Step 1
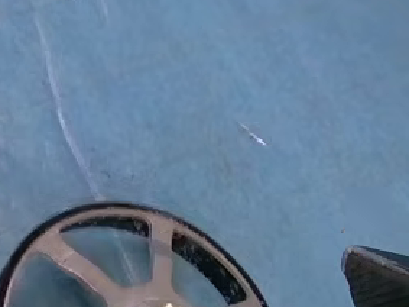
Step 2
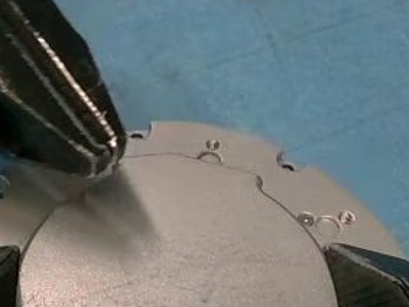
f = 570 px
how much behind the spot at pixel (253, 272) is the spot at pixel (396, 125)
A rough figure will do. 3 inches more distance.
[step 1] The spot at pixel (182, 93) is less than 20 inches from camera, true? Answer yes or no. Yes
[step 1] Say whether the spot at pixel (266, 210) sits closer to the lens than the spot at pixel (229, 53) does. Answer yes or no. Yes
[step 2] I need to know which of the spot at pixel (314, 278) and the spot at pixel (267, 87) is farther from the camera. That would be the spot at pixel (267, 87).
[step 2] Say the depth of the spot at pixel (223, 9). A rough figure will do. It's 8 inches away.
